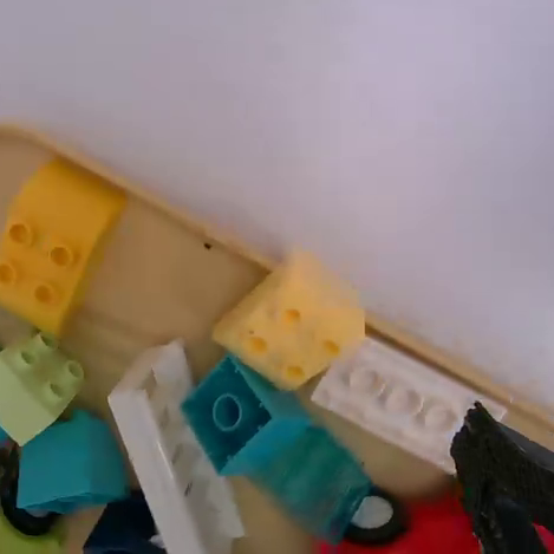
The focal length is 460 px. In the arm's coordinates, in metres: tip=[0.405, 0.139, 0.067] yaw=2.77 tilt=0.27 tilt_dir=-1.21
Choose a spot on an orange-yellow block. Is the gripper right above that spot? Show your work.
Orange-yellow block: pixel (56, 240)
Going straight down, the gripper lands at: (254, 332)
Gap right in the image ≈ -0.069 m
Gap up in the image ≈ 0.029 m
Image right, in the arm's axes = (cos(yaw), sin(yaw)) = (cos(2.77), sin(2.77)) = (-0.932, 0.363)
Image up, in the arm's axes = (-sin(yaw), cos(yaw)) = (-0.363, -0.932)
Move = gap right * image right + gap up * image up = -0.069 * (-0.932, 0.363) + 0.029 * (-0.363, -0.932) = (0.054, -0.052) m
New position = tip + move = (0.405, 0.139) + (0.054, -0.052) = (0.459, 0.087) m
Length of the move = sqrt(0.054^2 + (-0.052)^2) = 0.075 m
Lined up (within 0.02 m)? 0.075 >= 0.02, so no
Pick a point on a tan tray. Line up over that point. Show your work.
Tan tray: pixel (155, 213)
Going straight down, the gripper lands at: (254, 332)
Gap right in the image ≈ -0.040 m
Gap up in the image ≈ 0.036 m
Image right, in the arm's axes = (cos(yaw), sin(yaw)) = (cos(2.77), sin(2.77)) = (-0.932, 0.363)
Image up, in the arm's axes = (-sin(yaw), cos(yaw)) = (-0.363, -0.932)
Move = gap right * image right + gap up * image up = -0.040 * (-0.932, 0.363) + 0.036 * (-0.363, -0.932) = (0.024, -0.048) m
New position = tip + move = (0.405, 0.139) + (0.024, -0.048) = (0.429, 0.091) m
Length of the move = sqrt(0.024^2 + (-0.048)^2) = 0.054 m
Lined up before the move (within 0.02 m)? 0.054 >= 0.02, so no
